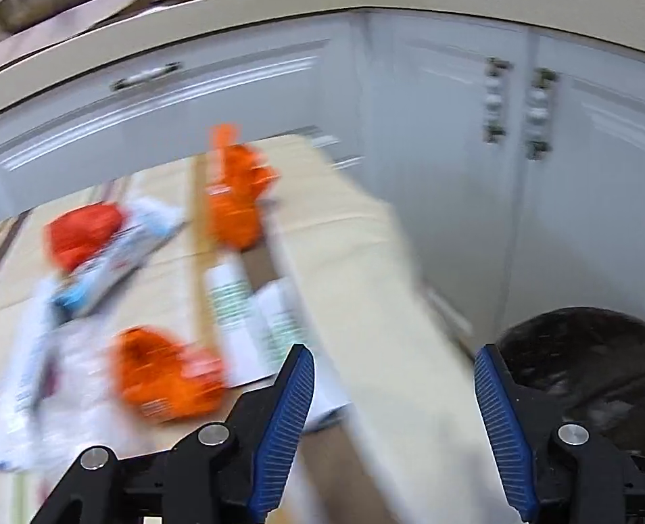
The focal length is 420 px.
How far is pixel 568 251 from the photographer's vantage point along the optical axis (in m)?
0.474

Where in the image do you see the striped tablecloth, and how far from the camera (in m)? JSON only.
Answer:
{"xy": [381, 289], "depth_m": 0.236}

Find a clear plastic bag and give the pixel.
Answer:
(84, 399)

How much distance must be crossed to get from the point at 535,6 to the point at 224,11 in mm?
475

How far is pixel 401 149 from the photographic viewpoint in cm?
77.2

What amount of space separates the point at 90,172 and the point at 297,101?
0.401m

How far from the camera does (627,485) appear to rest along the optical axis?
0.056 meters

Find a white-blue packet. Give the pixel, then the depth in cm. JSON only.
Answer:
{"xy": [124, 262], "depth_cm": 26.7}

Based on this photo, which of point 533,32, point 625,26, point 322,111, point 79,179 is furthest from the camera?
point 322,111

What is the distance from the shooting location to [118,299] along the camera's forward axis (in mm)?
263

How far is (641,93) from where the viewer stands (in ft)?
0.971

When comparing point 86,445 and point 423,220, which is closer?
point 86,445

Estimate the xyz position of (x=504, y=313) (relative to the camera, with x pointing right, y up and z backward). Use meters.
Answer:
(0.306, -0.089, -0.658)

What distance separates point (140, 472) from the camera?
0.250 ft

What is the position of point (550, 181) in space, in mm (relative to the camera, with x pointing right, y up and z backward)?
(283, 102, -463)

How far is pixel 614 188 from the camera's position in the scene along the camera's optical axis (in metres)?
0.374

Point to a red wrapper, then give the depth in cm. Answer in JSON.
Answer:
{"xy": [84, 235], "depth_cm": 28.2}

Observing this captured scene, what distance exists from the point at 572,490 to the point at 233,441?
0.067 meters

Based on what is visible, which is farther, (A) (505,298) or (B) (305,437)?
(A) (505,298)

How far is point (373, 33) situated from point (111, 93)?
483mm

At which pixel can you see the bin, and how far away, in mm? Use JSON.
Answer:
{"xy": [618, 357], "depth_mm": 383}

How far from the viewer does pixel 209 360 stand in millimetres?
180
